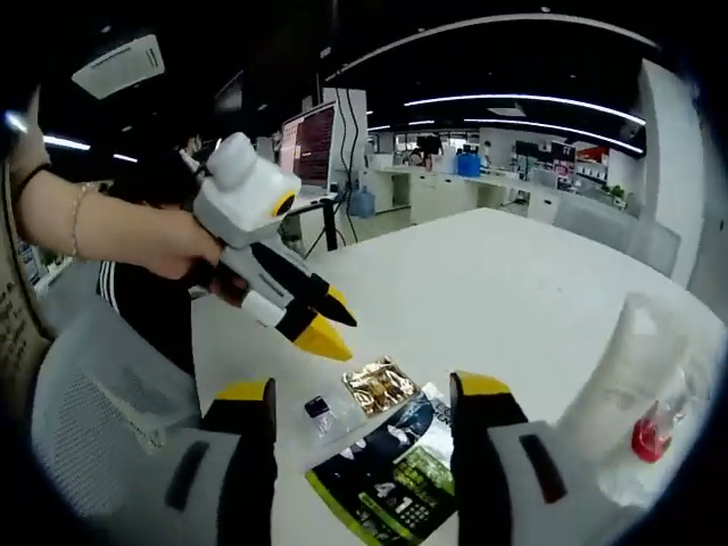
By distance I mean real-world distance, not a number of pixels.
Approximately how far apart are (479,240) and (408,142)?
5.183 metres

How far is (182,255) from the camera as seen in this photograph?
0.157 meters

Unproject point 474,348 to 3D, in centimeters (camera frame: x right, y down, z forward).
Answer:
(14.5, 9.9, 27.3)

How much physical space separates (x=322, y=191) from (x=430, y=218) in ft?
8.054

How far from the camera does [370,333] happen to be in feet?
1.050

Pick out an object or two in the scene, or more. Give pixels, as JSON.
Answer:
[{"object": "dark green-and-black sachet", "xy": [394, 478]}, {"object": "tiny clear packet", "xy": [321, 412]}]

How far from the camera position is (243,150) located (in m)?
0.135

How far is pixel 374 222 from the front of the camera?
3.311 m

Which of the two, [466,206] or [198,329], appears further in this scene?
[466,206]

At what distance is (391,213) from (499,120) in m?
3.646

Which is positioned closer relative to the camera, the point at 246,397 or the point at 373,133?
the point at 246,397

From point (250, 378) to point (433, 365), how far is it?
0.222 meters

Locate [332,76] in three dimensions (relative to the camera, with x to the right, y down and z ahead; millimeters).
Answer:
(-521, -3500, 3204)

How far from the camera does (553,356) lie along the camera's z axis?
22.8 cm

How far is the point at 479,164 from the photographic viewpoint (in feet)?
7.687

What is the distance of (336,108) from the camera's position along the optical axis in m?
0.460

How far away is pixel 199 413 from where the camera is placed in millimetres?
205
